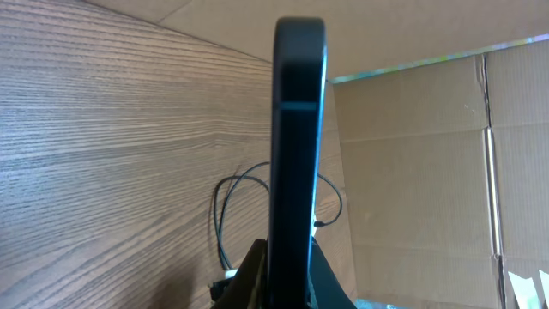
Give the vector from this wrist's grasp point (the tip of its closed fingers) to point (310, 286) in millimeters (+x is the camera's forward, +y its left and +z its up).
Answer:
(-29, -9, 3)

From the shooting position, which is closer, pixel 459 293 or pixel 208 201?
pixel 208 201

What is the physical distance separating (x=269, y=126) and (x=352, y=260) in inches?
26.85

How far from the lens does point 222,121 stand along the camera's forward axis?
1.571 feet

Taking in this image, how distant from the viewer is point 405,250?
94.0 centimetres

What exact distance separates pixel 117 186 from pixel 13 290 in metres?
0.120

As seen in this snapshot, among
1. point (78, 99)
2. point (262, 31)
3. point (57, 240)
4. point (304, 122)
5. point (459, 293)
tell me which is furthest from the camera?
point (459, 293)

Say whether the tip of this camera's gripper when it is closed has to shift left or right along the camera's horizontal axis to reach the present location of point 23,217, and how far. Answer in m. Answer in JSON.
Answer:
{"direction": "left", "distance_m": 0.220}

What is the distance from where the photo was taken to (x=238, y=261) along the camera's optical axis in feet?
1.582

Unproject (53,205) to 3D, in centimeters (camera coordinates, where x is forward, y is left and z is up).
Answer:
(26.1, 21.0, -4.8)

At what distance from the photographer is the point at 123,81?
332mm

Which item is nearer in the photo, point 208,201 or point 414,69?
point 208,201

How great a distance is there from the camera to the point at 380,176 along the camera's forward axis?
0.955 meters

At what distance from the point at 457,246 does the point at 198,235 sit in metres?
0.837

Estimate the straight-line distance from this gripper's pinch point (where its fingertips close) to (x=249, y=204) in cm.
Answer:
43.2

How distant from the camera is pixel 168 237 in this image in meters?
0.366

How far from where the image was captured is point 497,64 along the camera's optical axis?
0.769 meters

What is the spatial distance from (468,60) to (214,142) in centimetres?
78.7

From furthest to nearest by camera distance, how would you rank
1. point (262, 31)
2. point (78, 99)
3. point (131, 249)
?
point (262, 31) > point (131, 249) > point (78, 99)

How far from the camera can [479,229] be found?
0.832 meters

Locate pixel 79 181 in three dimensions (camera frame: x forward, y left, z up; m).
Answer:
(0.282, 0.200, -0.027)

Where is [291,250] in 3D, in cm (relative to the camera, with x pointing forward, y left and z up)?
(6.4, -0.4, -2.2)

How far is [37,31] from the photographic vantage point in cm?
26.3

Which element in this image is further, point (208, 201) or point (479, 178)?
point (479, 178)

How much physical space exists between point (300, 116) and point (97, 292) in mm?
336

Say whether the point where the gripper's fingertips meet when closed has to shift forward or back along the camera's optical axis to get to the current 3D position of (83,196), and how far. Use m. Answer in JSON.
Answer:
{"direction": "forward", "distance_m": 0.189}

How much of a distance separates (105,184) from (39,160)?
2.54 inches
